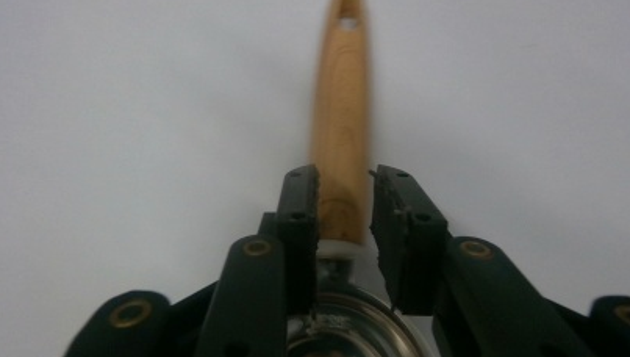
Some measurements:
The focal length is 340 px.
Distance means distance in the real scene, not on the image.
d(point (541, 223), point (391, 90)): 8 centimetres
line length point (219, 79) to point (107, 141): 5 centimetres
lens-to-point (391, 90) distance: 15 centimetres
point (219, 79) depth (from camera): 15 centimetres
farther from viewpoint point (608, 54) vs point (541, 223): Point (608, 54)
